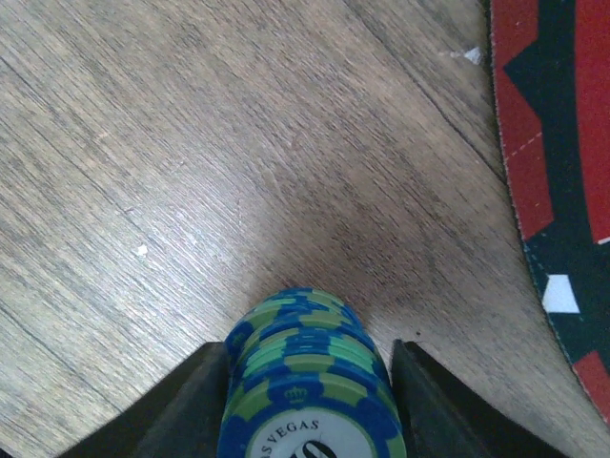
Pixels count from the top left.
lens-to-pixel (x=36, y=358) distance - 121 mm
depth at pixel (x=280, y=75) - 101 mm
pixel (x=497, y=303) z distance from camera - 112 mm
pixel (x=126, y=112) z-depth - 104 mm
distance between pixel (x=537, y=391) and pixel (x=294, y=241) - 91 mm
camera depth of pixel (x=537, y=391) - 117 mm
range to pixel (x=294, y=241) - 110 mm
